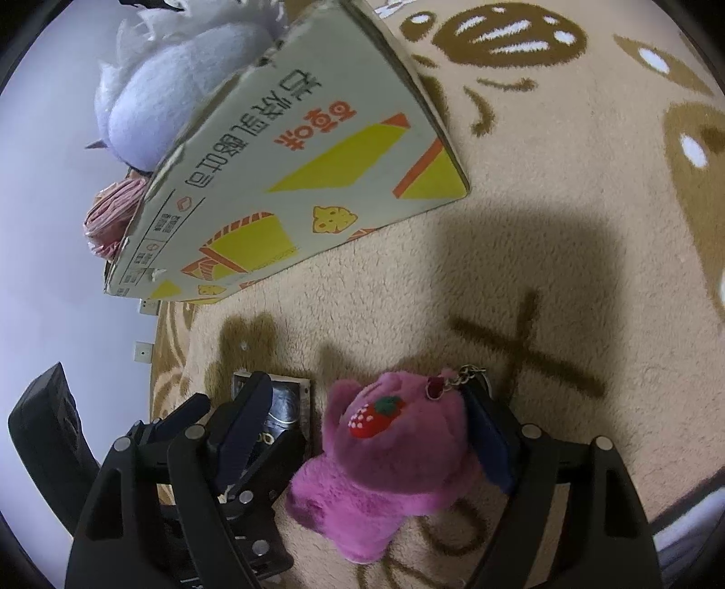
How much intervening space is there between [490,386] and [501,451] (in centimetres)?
4.1

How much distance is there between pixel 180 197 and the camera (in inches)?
3.29

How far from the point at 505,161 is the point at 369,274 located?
9.3cm

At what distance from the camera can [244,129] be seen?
6.4cm

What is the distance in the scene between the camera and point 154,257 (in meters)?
0.12

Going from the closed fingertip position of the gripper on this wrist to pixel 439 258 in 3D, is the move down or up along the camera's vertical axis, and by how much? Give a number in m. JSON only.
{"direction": "up", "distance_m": 0.056}

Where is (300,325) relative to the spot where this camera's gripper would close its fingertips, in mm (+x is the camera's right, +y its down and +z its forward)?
(-39, -21, 40)

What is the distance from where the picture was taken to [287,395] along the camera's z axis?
14.6 cm

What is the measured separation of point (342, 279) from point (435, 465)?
0.11 metres

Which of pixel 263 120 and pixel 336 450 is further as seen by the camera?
pixel 336 450

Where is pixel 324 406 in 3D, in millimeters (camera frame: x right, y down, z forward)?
(-21, 61, 151)

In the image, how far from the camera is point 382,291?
14.2cm

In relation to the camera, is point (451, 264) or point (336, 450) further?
point (451, 264)

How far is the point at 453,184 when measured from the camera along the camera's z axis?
0.365 ft

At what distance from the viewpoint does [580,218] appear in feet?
0.29

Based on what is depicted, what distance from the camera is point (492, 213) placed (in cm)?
11.4

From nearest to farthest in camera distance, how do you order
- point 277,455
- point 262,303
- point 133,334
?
point 277,455 → point 262,303 → point 133,334

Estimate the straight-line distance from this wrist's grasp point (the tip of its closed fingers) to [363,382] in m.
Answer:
0.01

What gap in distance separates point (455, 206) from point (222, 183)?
4.09 inches

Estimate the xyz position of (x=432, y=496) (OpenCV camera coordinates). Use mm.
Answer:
(26, 72, 82)

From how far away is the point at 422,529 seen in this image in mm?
106

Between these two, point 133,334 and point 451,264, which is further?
point 133,334

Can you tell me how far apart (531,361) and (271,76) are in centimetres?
13.0

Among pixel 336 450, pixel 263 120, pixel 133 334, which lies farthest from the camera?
pixel 133 334

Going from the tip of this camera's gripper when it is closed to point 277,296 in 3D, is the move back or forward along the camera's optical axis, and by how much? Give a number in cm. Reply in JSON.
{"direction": "forward", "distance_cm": 5.8}

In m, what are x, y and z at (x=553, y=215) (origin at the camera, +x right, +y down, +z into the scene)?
(0.084, -0.037, 0.097)
